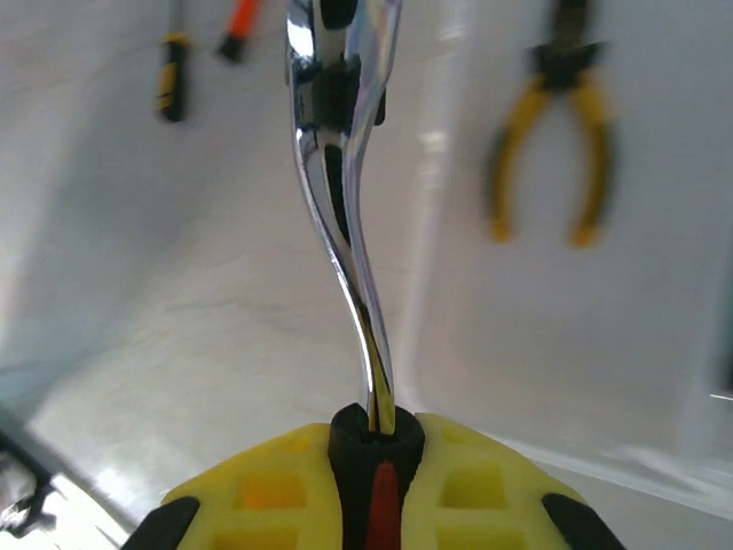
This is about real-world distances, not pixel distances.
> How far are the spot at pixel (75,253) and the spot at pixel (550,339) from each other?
approx. 36.7 centimeters
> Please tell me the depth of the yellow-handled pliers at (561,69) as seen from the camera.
approx. 21.4 centimeters
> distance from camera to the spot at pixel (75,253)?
approx. 37.1 centimeters
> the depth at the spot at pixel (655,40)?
approx. 20.6 centimeters
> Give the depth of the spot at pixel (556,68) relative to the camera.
approx. 21.6 centimeters
